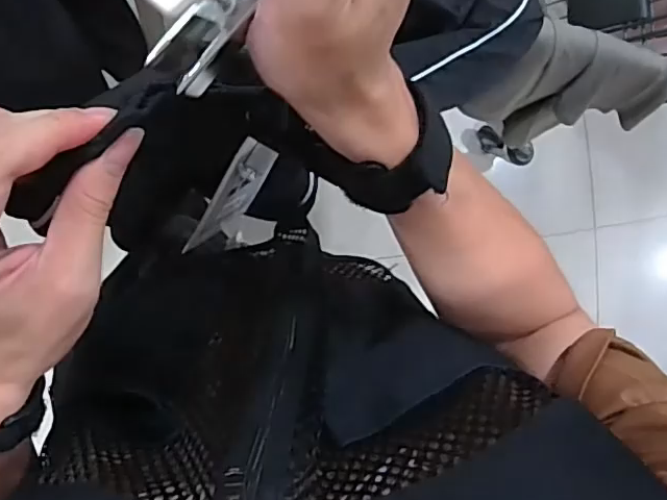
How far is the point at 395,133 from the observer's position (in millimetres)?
255

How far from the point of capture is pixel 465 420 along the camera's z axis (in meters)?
0.27

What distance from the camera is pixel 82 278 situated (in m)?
0.21

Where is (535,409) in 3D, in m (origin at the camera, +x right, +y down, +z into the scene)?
(0.090, 0.070, 0.266)

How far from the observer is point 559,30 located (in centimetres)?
61.6

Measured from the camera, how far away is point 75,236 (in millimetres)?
207

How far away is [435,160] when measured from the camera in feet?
0.88

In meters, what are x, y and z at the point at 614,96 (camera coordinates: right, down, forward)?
(0.337, -0.164, 0.685)

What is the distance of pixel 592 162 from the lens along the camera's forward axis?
1569 mm

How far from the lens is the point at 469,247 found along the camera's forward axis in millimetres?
315

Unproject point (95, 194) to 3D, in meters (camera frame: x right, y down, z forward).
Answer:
(-0.082, -0.019, 0.210)

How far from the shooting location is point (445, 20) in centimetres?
59.3
